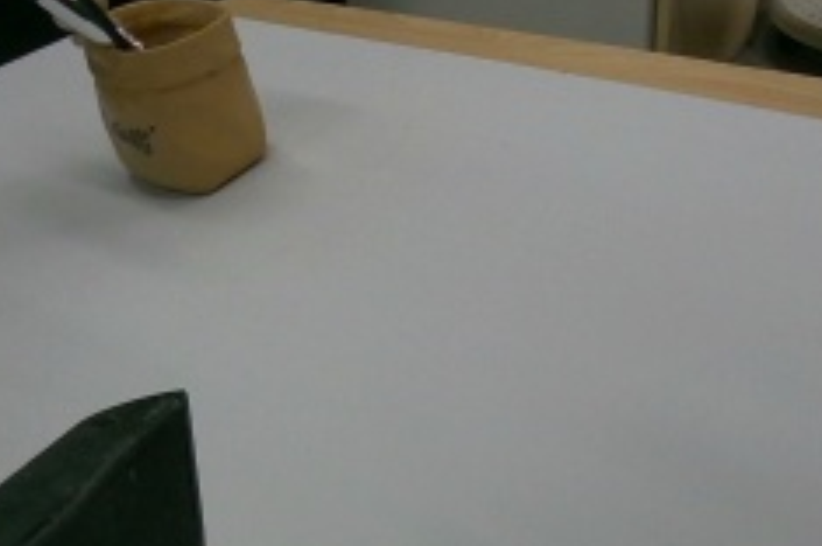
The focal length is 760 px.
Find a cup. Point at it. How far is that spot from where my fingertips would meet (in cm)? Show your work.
Where the fingertips would meet: pixel (527, 418), depth ≈ 11.2 cm
Cup: pixel (176, 103), depth ≈ 36.8 cm
Ahead = object depth - fingertip depth = 36.8 - 11.2 = 25.6 cm
Right of the fingertips ≈ -15.0 cm
Down from the fingertips ≈ -13.8 cm
Distance = sqrt(ahead^2 + right^2 + down^2) = sqrt(25.6^2 + (-15.0)^2 + (-13.8)^2) = 32.7 cm
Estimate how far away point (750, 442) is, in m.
0.248
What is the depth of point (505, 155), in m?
0.399
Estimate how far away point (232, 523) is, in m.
0.245
